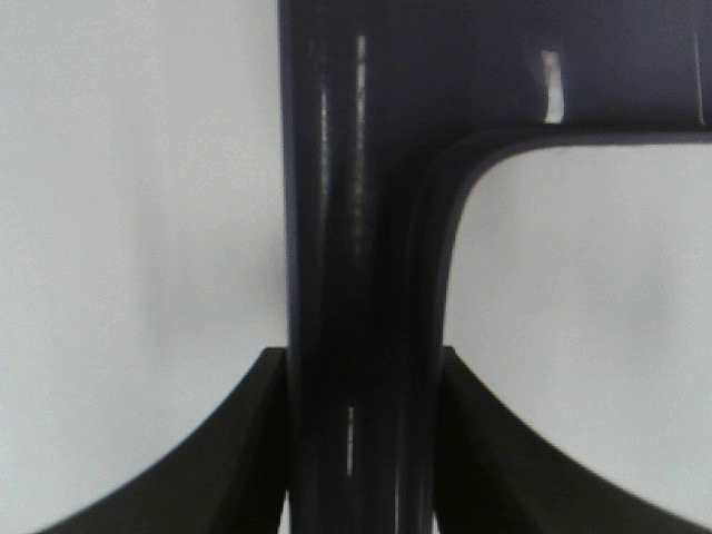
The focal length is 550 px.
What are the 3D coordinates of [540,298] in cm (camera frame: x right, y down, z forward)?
(6.2, 1.9, 18.3)

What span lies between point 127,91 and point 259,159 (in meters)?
0.04

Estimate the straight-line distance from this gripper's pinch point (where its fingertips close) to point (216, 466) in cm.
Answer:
5.0

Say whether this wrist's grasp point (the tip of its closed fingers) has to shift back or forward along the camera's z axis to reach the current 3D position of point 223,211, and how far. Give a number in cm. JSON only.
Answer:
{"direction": "forward", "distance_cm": 5.4}

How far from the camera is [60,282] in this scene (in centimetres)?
17.8

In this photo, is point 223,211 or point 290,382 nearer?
point 290,382

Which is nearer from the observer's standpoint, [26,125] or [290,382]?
[290,382]

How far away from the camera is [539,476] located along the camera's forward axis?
72 mm

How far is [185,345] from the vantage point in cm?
18.3

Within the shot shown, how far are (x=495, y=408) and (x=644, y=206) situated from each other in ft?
0.39

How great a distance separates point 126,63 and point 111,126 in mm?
19

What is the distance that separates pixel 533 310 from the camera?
0.603ft

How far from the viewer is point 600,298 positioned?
0.18 metres

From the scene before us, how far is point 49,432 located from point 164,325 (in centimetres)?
5.5

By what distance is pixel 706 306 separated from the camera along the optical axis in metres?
0.18

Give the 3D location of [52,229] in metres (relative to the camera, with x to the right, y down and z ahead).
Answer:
(-0.095, -0.004, 0.175)

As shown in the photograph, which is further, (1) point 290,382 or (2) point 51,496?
(2) point 51,496

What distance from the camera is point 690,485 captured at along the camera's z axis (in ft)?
0.65

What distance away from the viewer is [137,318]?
0.594 feet

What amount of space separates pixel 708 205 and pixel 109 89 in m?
0.19

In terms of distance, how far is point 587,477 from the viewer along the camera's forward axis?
72 mm

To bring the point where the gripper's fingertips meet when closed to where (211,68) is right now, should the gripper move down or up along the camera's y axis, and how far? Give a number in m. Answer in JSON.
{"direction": "up", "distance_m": 0.084}

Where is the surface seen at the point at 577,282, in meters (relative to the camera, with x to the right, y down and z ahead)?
(0.074, 0.013, 0.182)

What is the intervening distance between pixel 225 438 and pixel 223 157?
0.11m

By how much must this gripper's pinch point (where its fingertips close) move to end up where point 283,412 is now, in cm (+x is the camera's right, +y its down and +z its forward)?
(-1.3, 0.0, -1.7)
